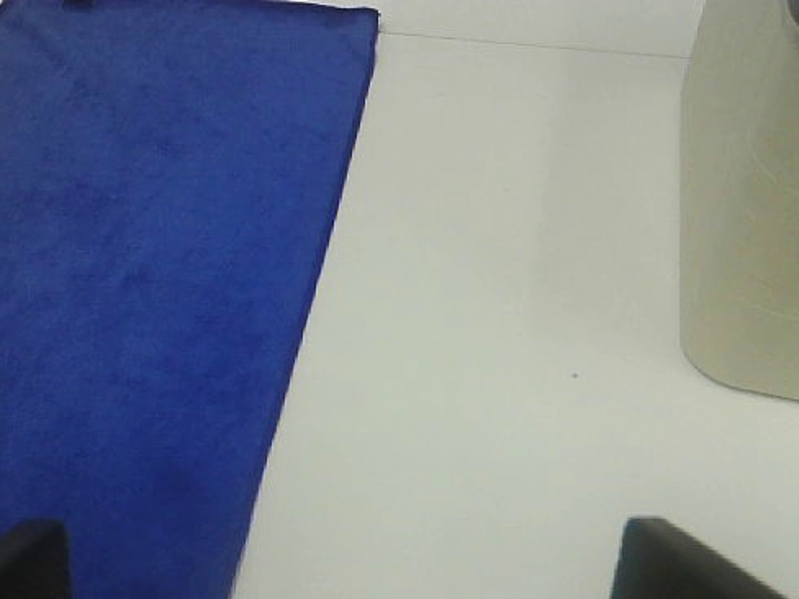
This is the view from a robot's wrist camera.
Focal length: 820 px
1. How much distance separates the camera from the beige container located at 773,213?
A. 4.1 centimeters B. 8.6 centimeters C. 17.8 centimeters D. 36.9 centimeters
D
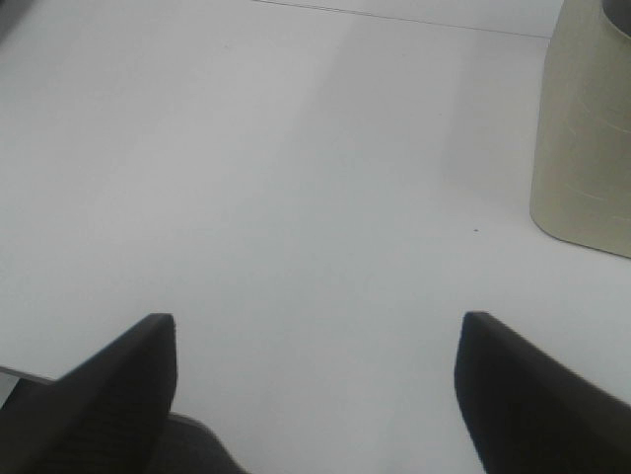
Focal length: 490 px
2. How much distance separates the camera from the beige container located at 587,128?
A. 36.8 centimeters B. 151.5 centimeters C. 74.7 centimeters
A
